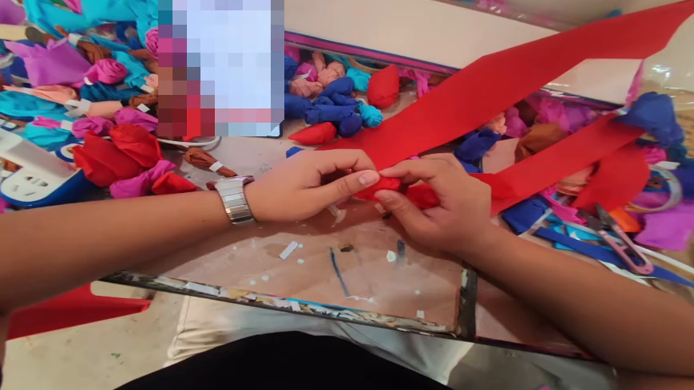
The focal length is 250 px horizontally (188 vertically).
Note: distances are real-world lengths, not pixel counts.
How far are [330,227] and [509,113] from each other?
0.316 metres

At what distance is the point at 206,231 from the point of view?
0.211 meters

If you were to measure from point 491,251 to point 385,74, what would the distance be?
0.302 m

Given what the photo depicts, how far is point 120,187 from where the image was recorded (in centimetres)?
22.8

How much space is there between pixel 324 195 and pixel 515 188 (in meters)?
0.229

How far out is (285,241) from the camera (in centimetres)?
26.0

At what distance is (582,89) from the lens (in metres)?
0.395

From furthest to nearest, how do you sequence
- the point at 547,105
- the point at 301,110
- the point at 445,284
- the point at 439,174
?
1. the point at 547,105
2. the point at 301,110
3. the point at 445,284
4. the point at 439,174

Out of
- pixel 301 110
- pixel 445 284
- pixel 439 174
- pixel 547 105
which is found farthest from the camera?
pixel 547 105

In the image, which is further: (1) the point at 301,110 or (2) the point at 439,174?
(1) the point at 301,110

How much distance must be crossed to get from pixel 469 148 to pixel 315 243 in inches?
9.32

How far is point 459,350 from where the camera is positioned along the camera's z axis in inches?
17.58

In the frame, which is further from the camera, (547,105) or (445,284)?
(547,105)

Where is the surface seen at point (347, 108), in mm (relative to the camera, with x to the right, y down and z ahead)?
(-3, -131, 312)

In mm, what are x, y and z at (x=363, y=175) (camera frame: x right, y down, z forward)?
(12, -20, 214)

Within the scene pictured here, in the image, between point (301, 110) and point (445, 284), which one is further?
point (301, 110)

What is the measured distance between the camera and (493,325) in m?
0.268

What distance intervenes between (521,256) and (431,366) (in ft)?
1.155

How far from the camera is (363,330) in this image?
424mm

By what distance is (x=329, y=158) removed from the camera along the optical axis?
223 mm

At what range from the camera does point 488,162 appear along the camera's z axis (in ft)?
1.160

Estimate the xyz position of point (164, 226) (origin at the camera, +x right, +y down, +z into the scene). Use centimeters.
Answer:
(-15.3, 3.5, 18.9)

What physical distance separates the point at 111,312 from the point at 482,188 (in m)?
1.005
